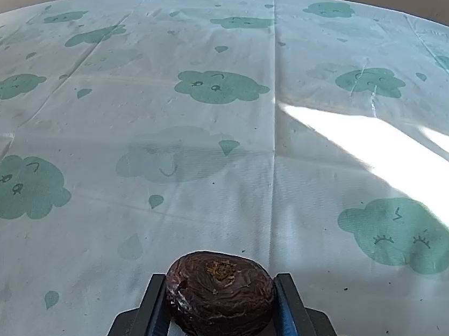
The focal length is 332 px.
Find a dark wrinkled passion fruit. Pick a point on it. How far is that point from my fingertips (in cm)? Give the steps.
Where the fingertips would meet: at (221, 292), depth ≈ 12.9 cm
Dark wrinkled passion fruit: at (218, 306), depth ≈ 9.9 cm
Ahead = object depth − fingertip depth = 9.9 − 12.9 = -3.0 cm
Right of the fingertips ≈ -0.1 cm
Down from the fingertips ≈ -0.4 cm
Distance = √(ahead² + right² + down²) = √((-3.0)² + (-0.1)² + (-0.4)²) = 3.0 cm
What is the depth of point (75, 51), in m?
0.28
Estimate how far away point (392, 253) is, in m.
0.14
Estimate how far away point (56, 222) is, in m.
0.15
